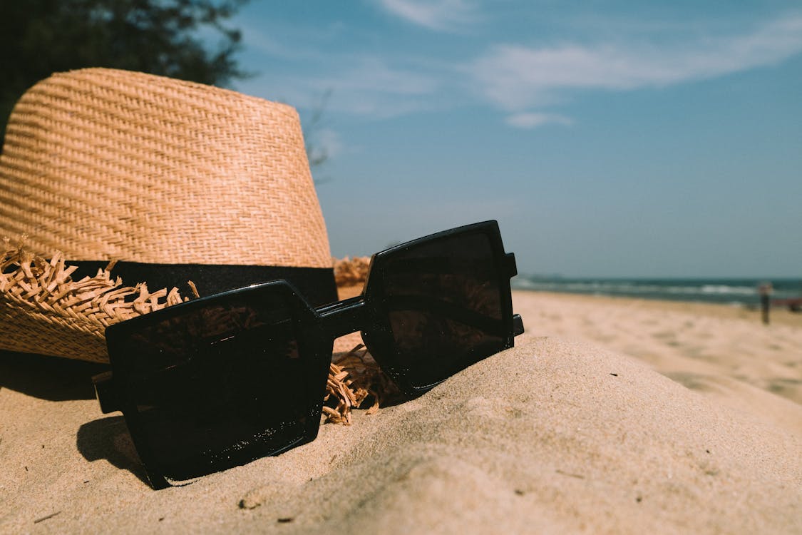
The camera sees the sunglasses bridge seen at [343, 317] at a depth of 8 inches.
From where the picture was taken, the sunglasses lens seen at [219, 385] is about 8 inches away.
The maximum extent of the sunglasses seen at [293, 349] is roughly 5 inches.
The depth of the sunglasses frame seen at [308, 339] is 8 inches.
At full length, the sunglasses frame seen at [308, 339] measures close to 6 inches.
